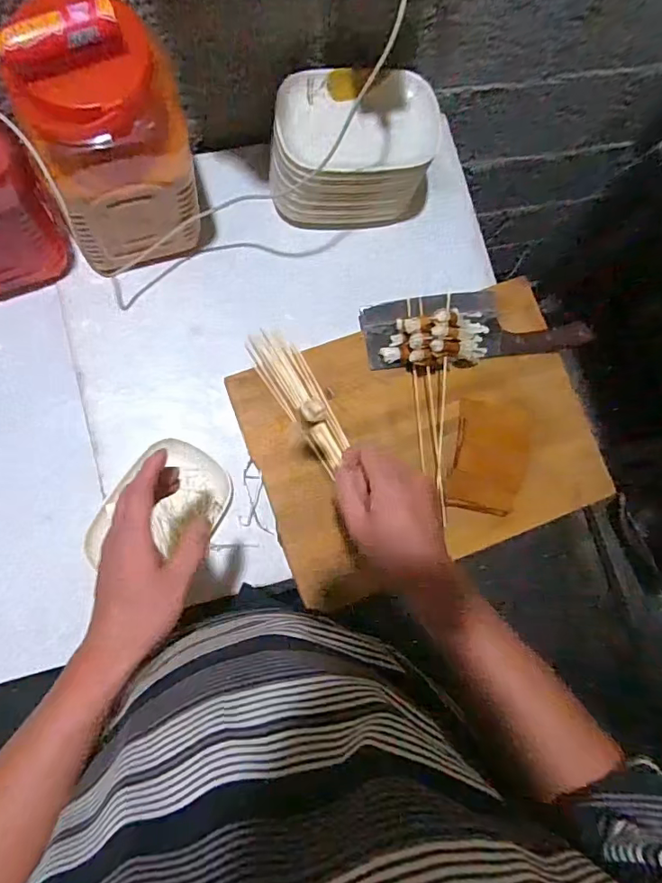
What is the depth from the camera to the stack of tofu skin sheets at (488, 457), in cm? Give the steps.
Edges: (500, 402), (481, 513)
Real size across the view: about 14.6 cm
Apparent size = sqrt((500 - 481)^2 + (513 - 402)^2) = 113 px
Focal length: about 510 px
Depth = focal length * real size / apparent size = 510 * 14.6 / 113 = 65.9 cm
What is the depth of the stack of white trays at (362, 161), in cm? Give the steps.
Edges: (271, 138), (443, 138)
Real size across the view: about 22.4 cm
Apparent size = 443 - 271 = 172 px
Depth = focal length * real size / apparent size = 510 * 22.4 / 172 = 66.4 cm
